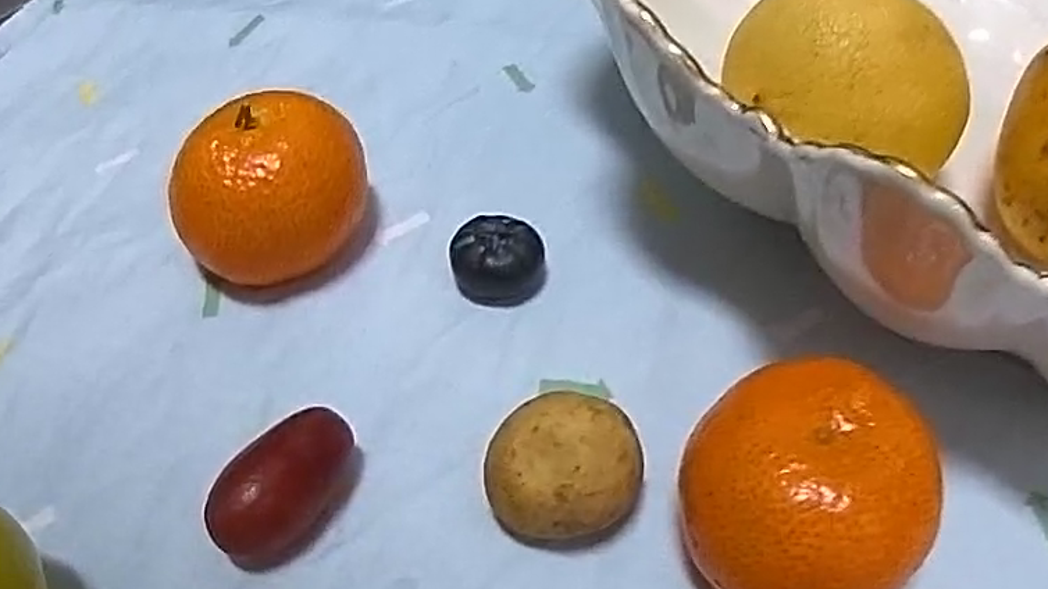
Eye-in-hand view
(1) For someone standing across from the camera and looking straight back at it, is the yellow citrus to the left or right of the red grape tomato at column 277, row 484?
Solution: left
(2) If the photo were cut vertically halfway between the blueberry and the yellow citrus, would the yellow citrus be on the right or left piece?
Solution: right
(3) If the blueberry and the red grape tomato at column 277, row 484 are sorted by x with reverse=True, which ends up last, the blueberry or the red grape tomato at column 277, row 484?
Solution: the red grape tomato
